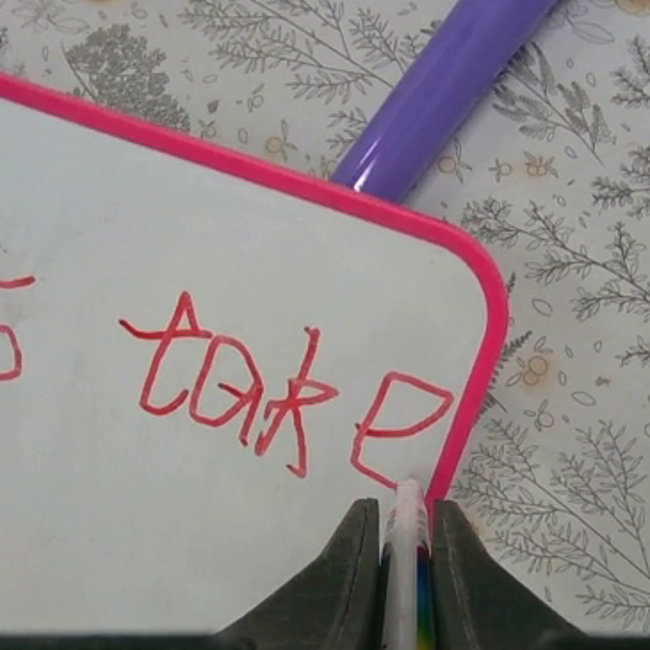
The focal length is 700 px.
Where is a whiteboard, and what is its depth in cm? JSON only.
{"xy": [91, 296], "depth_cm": 20.2}
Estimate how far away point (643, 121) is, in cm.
31.6
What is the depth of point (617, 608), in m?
0.29
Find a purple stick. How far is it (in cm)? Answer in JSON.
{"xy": [492, 24], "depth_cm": 30.0}
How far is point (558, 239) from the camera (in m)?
0.32
